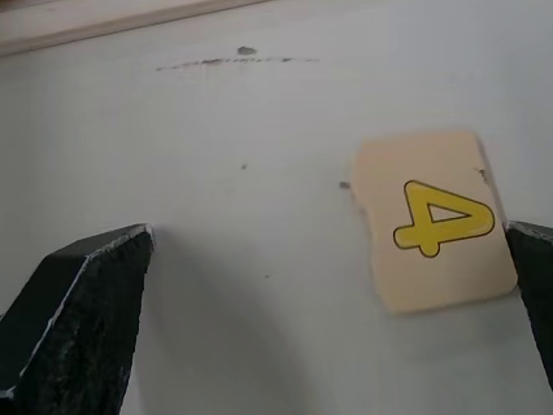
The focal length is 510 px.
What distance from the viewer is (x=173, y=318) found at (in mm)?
98

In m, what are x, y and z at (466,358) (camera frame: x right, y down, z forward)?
(0.036, 0.028, 0.095)

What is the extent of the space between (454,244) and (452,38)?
0.162ft

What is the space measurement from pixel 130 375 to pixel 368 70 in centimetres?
8.1

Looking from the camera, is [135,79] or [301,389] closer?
[301,389]

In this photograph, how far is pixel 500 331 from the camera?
0.096 m

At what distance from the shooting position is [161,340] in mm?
97

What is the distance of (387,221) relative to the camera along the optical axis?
0.102 m

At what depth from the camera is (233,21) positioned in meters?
0.119

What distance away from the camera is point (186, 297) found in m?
0.099

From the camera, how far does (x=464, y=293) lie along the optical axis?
0.321ft

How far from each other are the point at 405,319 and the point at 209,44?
0.074m

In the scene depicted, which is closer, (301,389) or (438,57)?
(301,389)

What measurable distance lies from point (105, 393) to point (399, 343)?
53mm

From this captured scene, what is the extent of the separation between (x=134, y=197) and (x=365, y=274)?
50 mm

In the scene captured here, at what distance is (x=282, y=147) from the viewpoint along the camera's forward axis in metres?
0.109

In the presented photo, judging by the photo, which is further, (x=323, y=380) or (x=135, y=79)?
(x=135, y=79)

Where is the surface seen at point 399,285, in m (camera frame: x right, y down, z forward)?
(0.024, 0.015, 0.099)

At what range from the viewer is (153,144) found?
0.360 ft

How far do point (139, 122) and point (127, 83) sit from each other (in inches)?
0.41

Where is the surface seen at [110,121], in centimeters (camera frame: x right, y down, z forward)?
(-3.6, -1.9, 11.2)
